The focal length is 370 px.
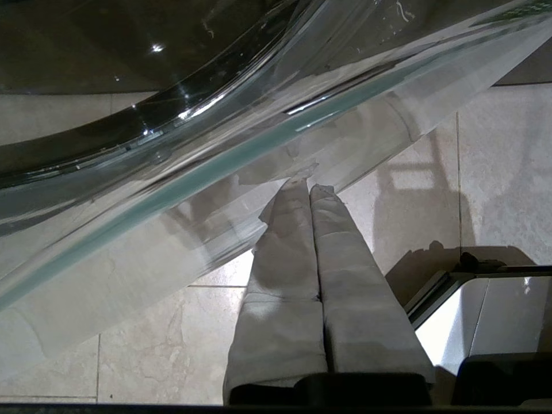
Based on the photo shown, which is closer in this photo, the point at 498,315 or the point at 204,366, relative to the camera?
the point at 498,315

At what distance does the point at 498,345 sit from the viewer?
445 millimetres

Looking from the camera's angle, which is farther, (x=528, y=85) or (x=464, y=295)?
(x=528, y=85)

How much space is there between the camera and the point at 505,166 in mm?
720

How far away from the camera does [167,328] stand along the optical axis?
2.298 feet

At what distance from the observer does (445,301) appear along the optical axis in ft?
1.47

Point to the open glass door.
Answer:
[136,143]

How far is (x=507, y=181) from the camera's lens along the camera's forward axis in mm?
716

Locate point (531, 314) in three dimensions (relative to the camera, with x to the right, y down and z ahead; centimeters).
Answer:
(30.9, 13.1, 44.5)

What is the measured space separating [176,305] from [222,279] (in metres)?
0.10

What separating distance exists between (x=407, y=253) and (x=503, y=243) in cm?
18.4

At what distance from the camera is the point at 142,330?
2.298 feet

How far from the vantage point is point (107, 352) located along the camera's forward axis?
0.69m

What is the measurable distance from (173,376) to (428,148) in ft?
2.14

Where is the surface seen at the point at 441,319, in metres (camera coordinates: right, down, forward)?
(0.202, 0.138, 0.450)

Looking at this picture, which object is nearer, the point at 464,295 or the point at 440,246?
the point at 464,295

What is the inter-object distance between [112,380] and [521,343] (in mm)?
670

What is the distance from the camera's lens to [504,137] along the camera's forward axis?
72.7cm
